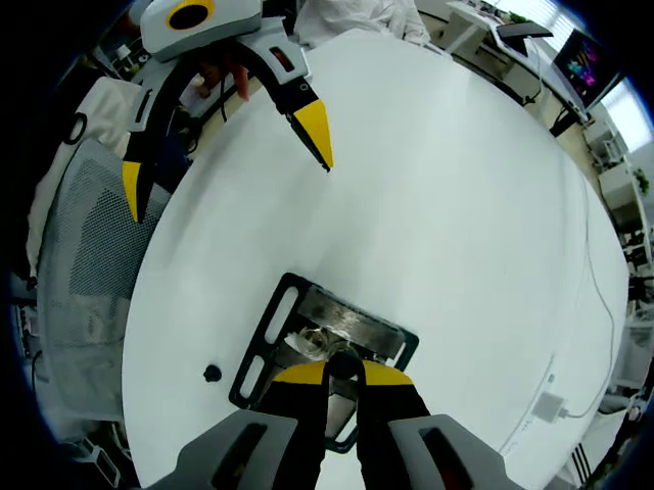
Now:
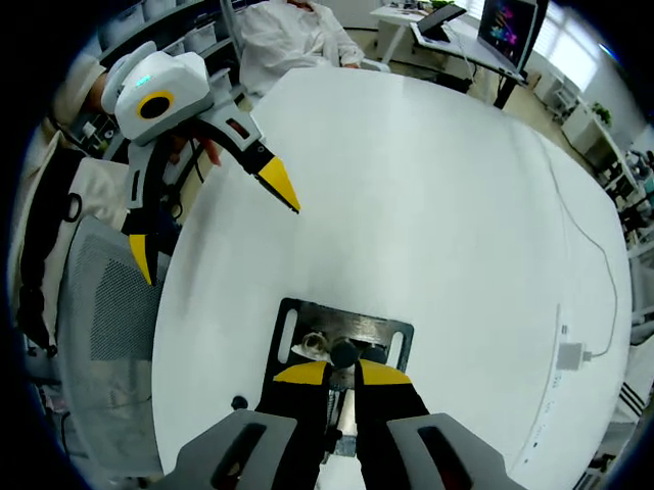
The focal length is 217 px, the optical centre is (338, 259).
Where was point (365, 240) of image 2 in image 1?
[393, 229]
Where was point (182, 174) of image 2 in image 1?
[209, 110]
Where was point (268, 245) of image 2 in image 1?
[282, 206]
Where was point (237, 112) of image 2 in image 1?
[285, 42]
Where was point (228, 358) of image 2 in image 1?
[209, 322]
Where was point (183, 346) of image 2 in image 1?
[163, 297]
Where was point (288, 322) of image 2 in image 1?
[285, 300]
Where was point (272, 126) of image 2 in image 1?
[318, 76]
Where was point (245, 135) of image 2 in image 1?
[289, 68]
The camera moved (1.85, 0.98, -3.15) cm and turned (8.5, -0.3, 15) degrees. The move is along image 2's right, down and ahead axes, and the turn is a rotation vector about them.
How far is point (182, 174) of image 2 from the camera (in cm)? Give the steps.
Same point in image 1: (209, 110)
Lens distortion: too large to triangulate
Depth ≈ 112.4 cm
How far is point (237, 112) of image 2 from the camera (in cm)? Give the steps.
Same point in image 1: (285, 42)
Lens distortion: too large to triangulate
Depth ≈ 13.2 cm
